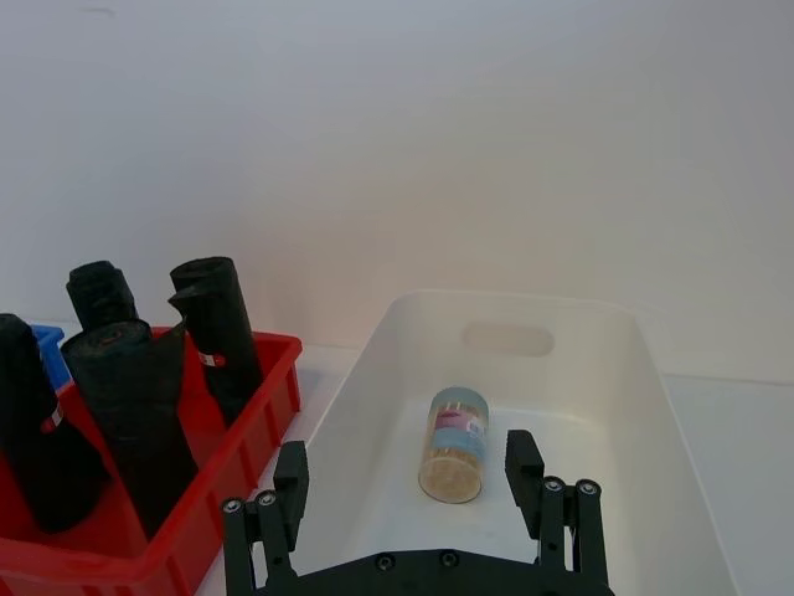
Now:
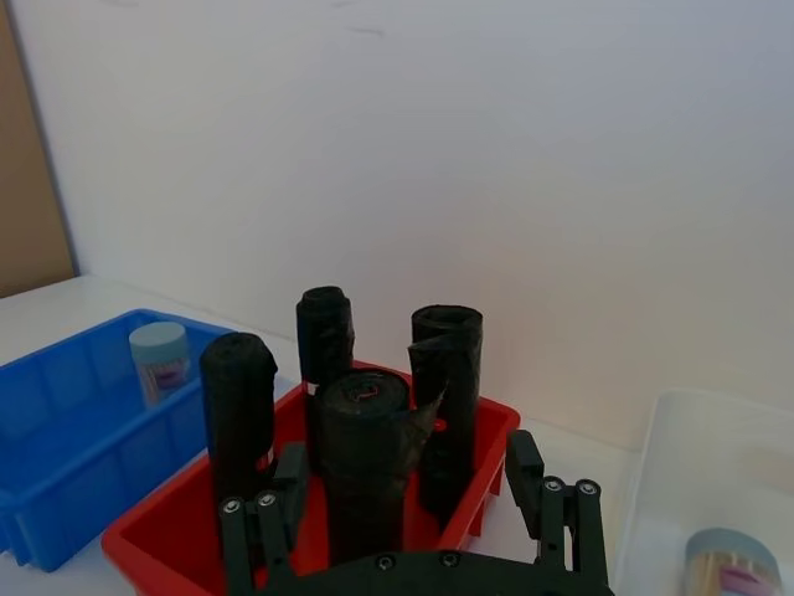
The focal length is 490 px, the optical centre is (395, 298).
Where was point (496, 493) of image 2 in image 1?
[297, 410]
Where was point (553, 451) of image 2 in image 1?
[351, 367]
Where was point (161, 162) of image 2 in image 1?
out of view
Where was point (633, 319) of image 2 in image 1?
[386, 244]
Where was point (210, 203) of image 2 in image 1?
out of view
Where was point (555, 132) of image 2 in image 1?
[286, 94]
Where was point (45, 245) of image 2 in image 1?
out of view
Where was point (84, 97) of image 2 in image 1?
out of view
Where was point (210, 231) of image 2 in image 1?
out of view
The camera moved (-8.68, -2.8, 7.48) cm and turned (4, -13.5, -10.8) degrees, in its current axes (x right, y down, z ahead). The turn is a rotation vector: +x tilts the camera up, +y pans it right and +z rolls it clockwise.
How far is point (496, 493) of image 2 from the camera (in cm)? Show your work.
Same point in image 1: (297, 410)
Lens distortion: small
Without the rotation = (297, 410) rotated by (-4, 13.5, 10.8) degrees = (390, 434)
Disparity in x = 390 - 496 = -106 px
Pixels from centre = 390 - 395 = -5 px
Depth = (focal length * move right - pixels from centre * move ahead) / disparity = (490 * (-8.68) - (-5) * 7.48) / (-106) = (-4253.2 - (-37.4)) / (-106) = -4215.8 / (-106) = 39.8 cm
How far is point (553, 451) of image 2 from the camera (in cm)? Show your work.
Same point in image 1: (351, 367)
Lens distortion: small
Without the rotation = (351, 367) rotated by (-4, 13.5, 10.8) degrees = (451, 404)
Disparity in x = 451 - 553 = -102 px
Pixels from centre = 451 - 395 = 56 px
Depth = (focal length * move right - pixels from centre * move ahead) / disparity = (490 * (-8.68) - 56 * 7.48) / (-102) = (-4253.2 - 418.88) / (-102) = -4672.08 / (-102) = 45.8 cm
